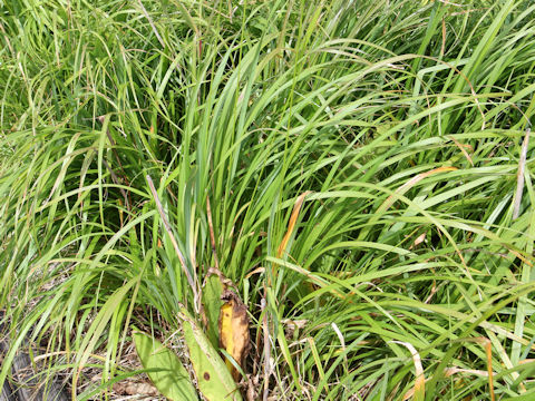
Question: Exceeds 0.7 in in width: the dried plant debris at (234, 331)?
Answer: Yep

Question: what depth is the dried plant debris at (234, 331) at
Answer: 37.1 in

